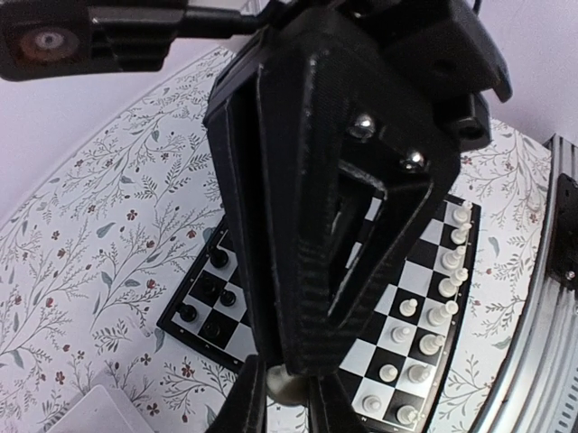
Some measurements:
In this picture, how far from the camera is the point at x=332, y=251? Report lengths in meters. A rough figure will do.
=> about 0.10 m
The point at x=504, y=175 and the point at x=310, y=177: which of them is farther from the lens?
=> the point at x=504, y=175
Is the camera more than 0.15 m away from the point at x=96, y=236?
=> yes
Tell me how far it is between the point at x=60, y=115 and the point at x=504, y=175. Report lengths in meters. A rough figure will do.
=> about 0.74 m
Give me the range from the camera to the point at x=299, y=26. Report lengths in meters. A rough figure will do.
=> about 0.06 m
What depth would a depth sensor at the camera report for the point at x=508, y=50? Report lengths in meters. A rough figure will do.
=> about 0.36 m
